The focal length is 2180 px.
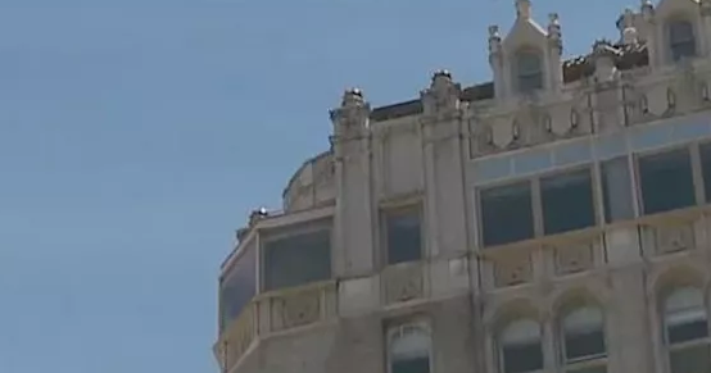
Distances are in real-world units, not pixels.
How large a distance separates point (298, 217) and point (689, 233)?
12148 mm

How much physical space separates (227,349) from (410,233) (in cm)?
666

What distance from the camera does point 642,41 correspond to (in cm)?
6744

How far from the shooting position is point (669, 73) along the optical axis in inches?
2511

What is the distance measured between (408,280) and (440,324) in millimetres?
1875

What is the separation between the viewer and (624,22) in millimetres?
69374

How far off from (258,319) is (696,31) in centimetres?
1562

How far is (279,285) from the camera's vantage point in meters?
65.1

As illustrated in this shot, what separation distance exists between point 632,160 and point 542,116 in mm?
3397

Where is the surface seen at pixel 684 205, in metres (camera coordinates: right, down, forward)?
(9.32, 0.56, 61.53)

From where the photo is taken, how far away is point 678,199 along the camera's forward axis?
6178 centimetres

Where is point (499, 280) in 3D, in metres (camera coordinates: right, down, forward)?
(4.15, 2.70, 62.83)

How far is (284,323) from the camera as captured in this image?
211 feet

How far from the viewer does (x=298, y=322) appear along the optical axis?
64.1 meters

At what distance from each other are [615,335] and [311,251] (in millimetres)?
9994

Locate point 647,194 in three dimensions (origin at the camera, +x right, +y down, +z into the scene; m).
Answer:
(8.35, 0.23, 62.20)

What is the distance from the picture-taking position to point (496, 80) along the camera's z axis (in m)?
66.8

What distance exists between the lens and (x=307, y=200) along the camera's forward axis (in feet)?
222
